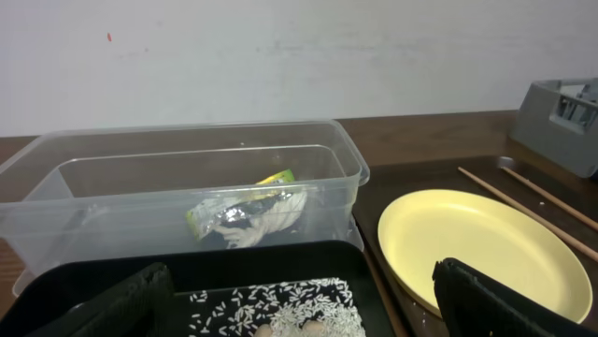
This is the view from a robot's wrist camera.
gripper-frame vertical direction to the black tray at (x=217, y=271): down
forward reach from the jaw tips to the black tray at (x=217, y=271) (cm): 13
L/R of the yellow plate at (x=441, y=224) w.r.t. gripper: right
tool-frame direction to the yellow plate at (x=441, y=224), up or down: down
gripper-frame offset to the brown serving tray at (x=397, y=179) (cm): right: 14 / down: 13 / forward: 31
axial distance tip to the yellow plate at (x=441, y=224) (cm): 21
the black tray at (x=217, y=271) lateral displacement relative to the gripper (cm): left: 7
